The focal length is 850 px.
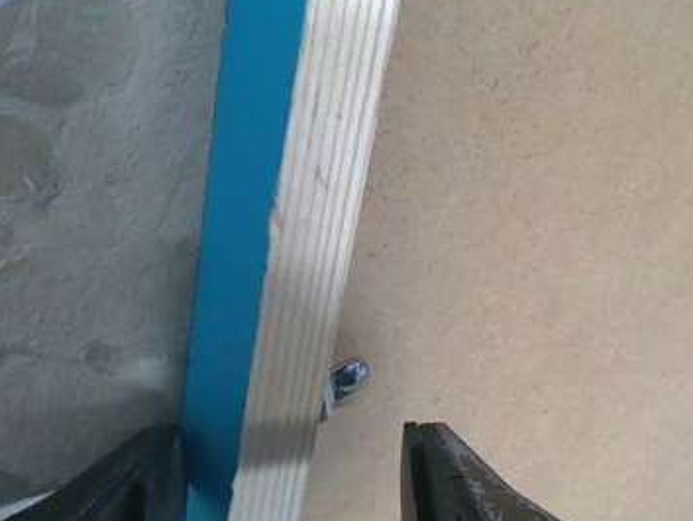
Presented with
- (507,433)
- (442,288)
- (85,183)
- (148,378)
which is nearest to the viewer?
(85,183)

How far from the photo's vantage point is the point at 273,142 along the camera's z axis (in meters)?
0.118

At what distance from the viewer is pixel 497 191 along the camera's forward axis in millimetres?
159

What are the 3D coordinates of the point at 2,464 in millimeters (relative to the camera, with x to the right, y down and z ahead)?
(-55, 33, 132)

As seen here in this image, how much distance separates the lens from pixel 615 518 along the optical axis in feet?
0.838

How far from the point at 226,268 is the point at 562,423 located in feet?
0.380

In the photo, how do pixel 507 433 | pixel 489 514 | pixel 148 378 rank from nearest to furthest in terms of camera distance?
pixel 489 514 → pixel 148 378 → pixel 507 433

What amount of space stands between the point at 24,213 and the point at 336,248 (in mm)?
45

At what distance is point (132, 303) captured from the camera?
13.2cm

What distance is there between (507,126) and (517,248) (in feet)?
0.093

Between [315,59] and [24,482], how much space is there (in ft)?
0.271

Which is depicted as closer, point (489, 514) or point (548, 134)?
point (489, 514)

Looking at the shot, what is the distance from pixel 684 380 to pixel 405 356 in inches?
4.46

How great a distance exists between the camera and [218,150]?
4.98 inches

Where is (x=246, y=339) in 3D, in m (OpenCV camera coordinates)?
(-0.015, 0.012, 0.130)

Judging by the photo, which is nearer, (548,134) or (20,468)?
(20,468)

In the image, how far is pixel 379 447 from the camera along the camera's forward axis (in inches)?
6.85

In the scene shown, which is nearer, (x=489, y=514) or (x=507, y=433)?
(x=489, y=514)

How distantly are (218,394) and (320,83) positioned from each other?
0.053 m

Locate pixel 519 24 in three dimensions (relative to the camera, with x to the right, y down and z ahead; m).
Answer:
(0.029, -0.039, 0.143)

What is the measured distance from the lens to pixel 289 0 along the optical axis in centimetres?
11.1

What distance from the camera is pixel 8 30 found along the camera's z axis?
10.5cm

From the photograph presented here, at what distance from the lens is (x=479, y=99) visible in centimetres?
14.6
